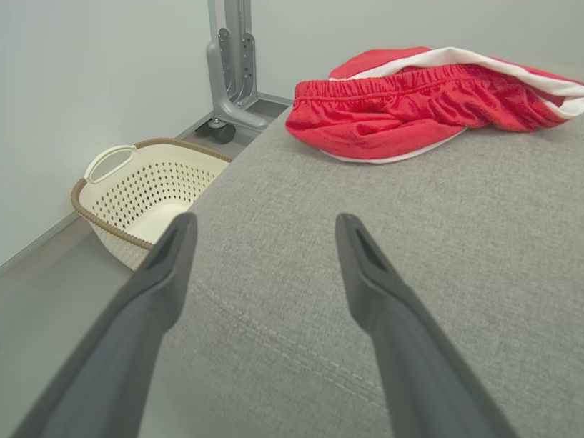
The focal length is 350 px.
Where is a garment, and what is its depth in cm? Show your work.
Location: (402, 97)
Edge pixels: (286, 127), (543, 70)
Size in pixels = sqrt((543 - 286)^2 + (127 - 70)^2) = 263 px
True size: about 21.0 cm
Depth = focal length * true size / size in pixels = 350 * 21.0 / 263 = 27.9 cm
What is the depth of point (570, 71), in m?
0.374
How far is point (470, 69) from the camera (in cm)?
27.5
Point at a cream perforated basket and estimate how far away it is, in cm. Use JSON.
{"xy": [129, 201], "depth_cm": 66.8}
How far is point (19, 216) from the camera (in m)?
0.551
